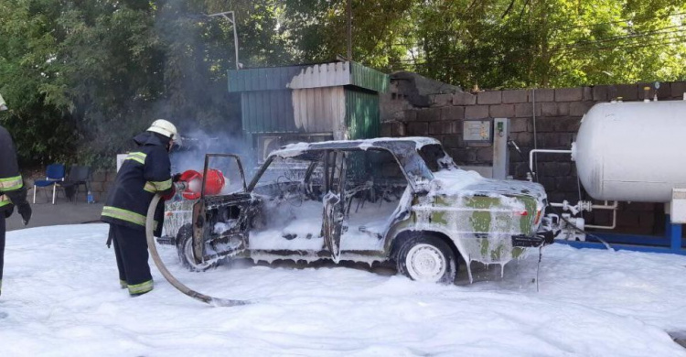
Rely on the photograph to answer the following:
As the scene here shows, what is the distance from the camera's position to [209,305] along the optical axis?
471cm

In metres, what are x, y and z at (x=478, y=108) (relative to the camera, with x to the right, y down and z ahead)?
(2.21, -1.14, 8.94)

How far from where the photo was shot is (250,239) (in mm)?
5930

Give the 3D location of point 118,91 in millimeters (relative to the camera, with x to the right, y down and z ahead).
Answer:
(-5168, -1989, 12625)

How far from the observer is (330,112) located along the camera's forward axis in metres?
8.59

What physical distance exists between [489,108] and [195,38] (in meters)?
6.34

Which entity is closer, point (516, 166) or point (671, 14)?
point (516, 166)

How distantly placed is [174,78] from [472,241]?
8.60 metres

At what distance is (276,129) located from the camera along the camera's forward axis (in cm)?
897

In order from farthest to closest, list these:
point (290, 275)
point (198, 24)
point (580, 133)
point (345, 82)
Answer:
point (198, 24) > point (345, 82) > point (580, 133) > point (290, 275)

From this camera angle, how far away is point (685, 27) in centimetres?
2042

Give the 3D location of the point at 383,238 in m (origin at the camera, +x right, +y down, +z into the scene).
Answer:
(0.40, 0.58, 5.35)

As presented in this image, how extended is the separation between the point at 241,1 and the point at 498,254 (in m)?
8.18

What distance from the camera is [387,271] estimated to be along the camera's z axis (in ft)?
19.4

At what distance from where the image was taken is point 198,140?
10.4 meters

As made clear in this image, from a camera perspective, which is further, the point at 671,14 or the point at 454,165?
the point at 671,14

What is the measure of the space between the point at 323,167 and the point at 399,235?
133cm

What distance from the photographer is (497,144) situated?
767 centimetres

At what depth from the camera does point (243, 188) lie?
6.26m

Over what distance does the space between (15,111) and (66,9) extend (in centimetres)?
305

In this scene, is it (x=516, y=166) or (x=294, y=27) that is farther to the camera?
(x=294, y=27)

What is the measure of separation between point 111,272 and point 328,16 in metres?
9.01

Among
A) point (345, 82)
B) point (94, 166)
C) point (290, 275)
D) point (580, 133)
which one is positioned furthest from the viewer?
point (94, 166)
